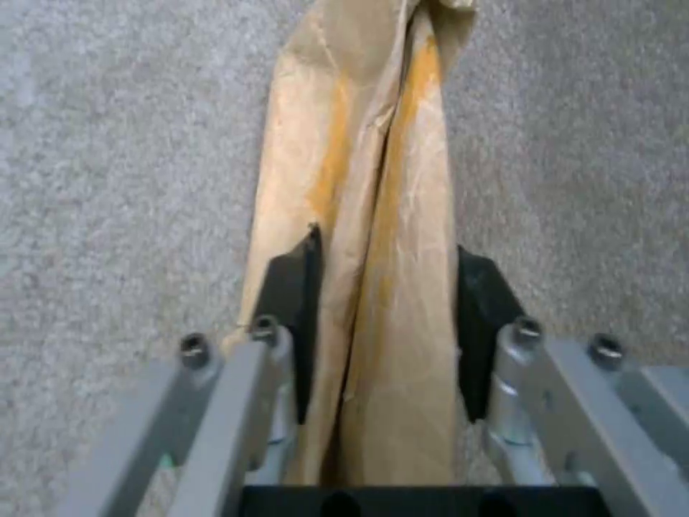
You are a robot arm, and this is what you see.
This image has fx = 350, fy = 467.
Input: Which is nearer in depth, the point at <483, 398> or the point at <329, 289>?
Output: The point at <483, 398>.
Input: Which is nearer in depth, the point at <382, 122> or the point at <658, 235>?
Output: The point at <382, 122>.
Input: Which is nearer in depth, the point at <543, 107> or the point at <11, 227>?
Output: The point at <11, 227>.
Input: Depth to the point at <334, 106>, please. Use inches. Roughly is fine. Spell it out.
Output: Six inches.
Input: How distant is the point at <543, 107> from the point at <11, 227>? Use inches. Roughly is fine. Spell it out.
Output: Ten inches.
